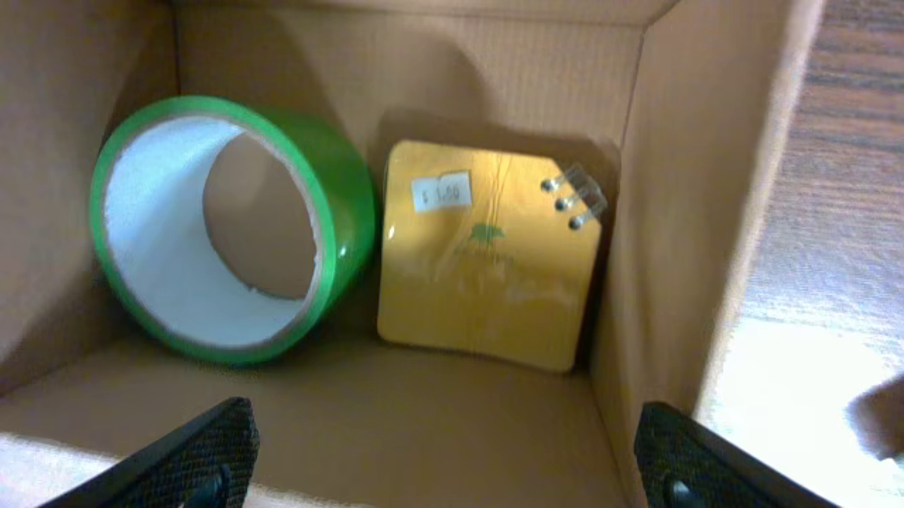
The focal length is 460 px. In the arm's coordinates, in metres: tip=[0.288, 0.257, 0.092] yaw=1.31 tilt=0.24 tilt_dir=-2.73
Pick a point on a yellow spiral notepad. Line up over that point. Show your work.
Yellow spiral notepad: at (490, 225)
Where the gripper would land: (483, 289)
Error right in the image ≈ 0.002 m
Error up in the image ≈ 0.026 m
Image right, in the arm's axes = (cos(yaw), sin(yaw)) = (cos(1.31), sin(1.31)) = (0.258, 0.966)
Image up, in the arm's axes = (-sin(yaw), cos(yaw)) = (-0.966, 0.258)
Move = error right * image right + error up * image up = 0.002 * (0.258, 0.966) + 0.026 * (-0.966, 0.258) = (-0.025, 0.009) m
Target = tip + move = (0.288, 0.257) + (-0.025, 0.009) = (0.263, 0.266) m
Distance to move = sqrt((-0.025)^2 + 0.009^2) = 0.027 m
Lined up before moving (within 0.02 m)? 0.027 >= 0.02, so no
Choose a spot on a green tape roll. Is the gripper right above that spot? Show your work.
Green tape roll: at (228, 323)
Where the gripper would land: (483, 289)
Error right in the image ≈ -0.096 m
Error up in the image ≈ -0.012 m
Image right, in the arm's axes = (cos(yaw), sin(yaw)) = (cos(1.31), sin(1.31)) = (0.258, 0.966)
Image up, in the arm's axes = (-sin(yaw), cos(yaw)) = (-0.966, 0.258)
Move = error right * image right + error up * image up = -0.096 * (0.258, 0.966) + (-0.012) * (-0.966, 0.258) = (-0.013, -0.096) m
Target = tip + move = (0.288, 0.257) + (-0.013, -0.096) = (0.275, 0.161) m
Distance to move = sqrt((-0.013)^2 + (-0.096)^2) = 0.097 m
Lined up (within 0.02 m)? 0.097 >= 0.02, so no
